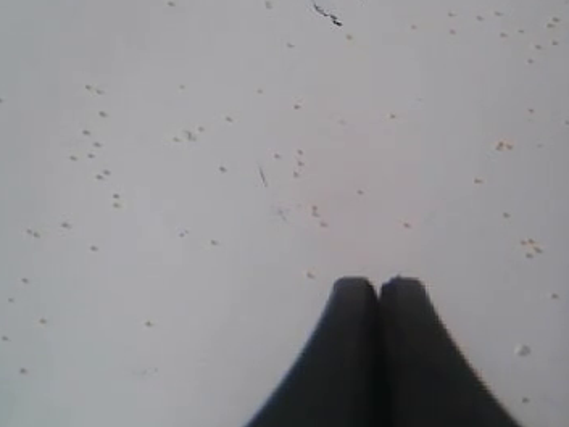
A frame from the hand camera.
The point at <294, 128> is how far from the camera, in inches?
about 12.0 inches
Find the distance between the point at <550, 335> and the camera. Measure in inches.
about 11.0 inches
the depth at the point at <8, 144>, in inches?
about 12.5 inches
What's the distance between the point at <476, 2> and the point at <316, 308>, in inches?
about 5.3 inches
At what distance from the camera does the point at <476, 2> appear, in inches?
about 12.0 inches
Please give distance of the point at <94, 358> from the point at <294, 128>. Measure in inches.
about 4.3 inches
Say how far the point at <550, 335> is from the point at <173, 313>. Measure in inches.
about 5.3 inches
